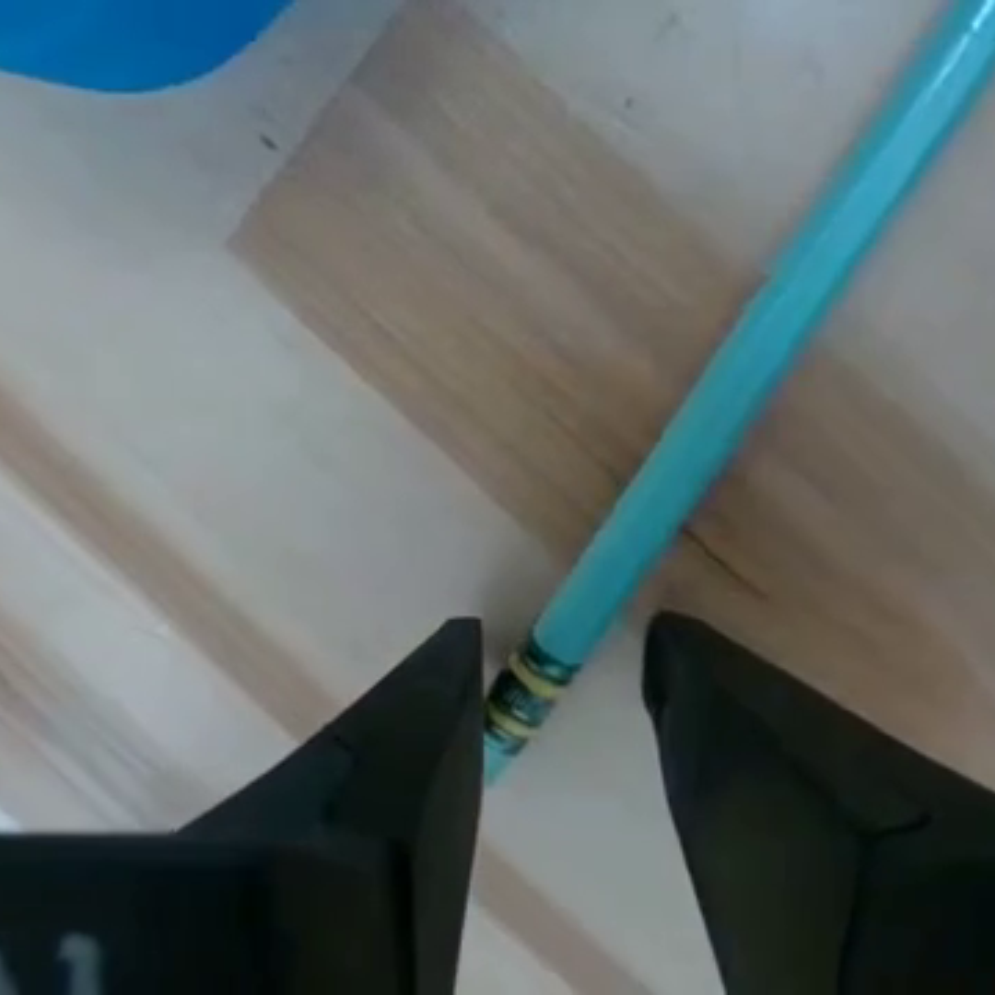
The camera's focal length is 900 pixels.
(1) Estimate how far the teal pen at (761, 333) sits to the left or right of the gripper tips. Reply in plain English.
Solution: 1.7 cm to the right, approximately.
